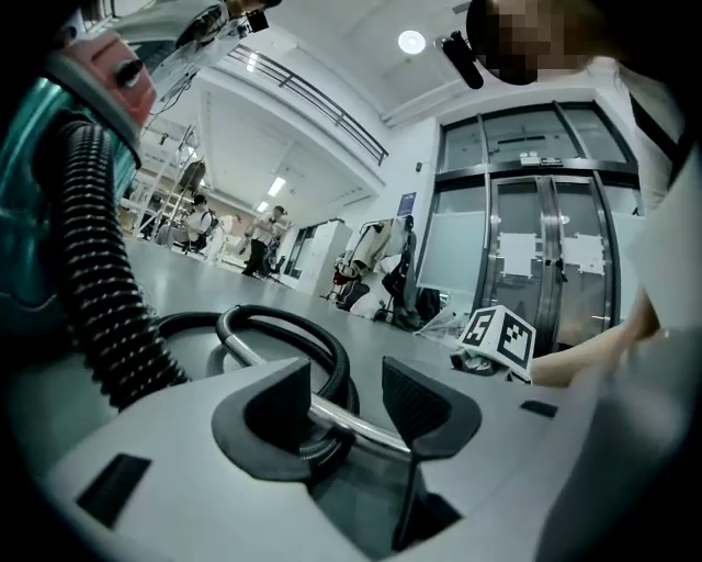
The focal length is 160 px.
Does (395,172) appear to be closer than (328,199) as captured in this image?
Yes

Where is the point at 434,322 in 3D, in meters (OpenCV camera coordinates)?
(0.926, 0.472, 1.647)

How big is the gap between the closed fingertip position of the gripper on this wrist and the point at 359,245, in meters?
2.31

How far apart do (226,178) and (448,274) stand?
6939 mm

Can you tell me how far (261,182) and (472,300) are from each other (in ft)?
19.38

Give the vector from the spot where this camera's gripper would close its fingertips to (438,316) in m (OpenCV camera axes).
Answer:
(0.957, 0.360, 1.542)

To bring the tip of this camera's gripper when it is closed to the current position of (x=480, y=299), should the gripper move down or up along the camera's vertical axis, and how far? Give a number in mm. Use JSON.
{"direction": "down", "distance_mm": 190}

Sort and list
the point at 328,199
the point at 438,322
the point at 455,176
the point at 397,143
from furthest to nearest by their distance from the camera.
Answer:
the point at 328,199, the point at 397,143, the point at 455,176, the point at 438,322

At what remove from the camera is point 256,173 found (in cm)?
392.6

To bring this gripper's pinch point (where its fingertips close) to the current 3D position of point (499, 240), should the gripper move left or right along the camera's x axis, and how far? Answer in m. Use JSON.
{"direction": "right", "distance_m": 1.908}

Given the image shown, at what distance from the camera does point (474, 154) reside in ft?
7.15

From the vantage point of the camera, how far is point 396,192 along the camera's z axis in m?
2.88

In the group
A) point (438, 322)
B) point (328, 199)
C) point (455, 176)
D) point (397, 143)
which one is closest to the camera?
point (438, 322)

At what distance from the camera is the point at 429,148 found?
2529 millimetres

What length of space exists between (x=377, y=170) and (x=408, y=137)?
1.35 meters

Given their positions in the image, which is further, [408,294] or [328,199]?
[328,199]

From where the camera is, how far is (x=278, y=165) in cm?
326.9

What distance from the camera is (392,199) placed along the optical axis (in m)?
2.92

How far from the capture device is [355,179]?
302.3 centimetres

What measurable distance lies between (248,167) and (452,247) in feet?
17.18

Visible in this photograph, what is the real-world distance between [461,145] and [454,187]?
1.20 metres

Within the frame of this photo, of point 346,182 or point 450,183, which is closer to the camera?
point 450,183

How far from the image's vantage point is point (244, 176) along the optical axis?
410.1 centimetres

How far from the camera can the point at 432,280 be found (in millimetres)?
2277

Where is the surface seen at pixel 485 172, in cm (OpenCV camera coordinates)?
(211.1, -164.5, 187.7)

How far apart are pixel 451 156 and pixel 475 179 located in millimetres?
967

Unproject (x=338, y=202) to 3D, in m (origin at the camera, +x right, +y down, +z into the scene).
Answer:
(-0.303, -2.116, 4.356)
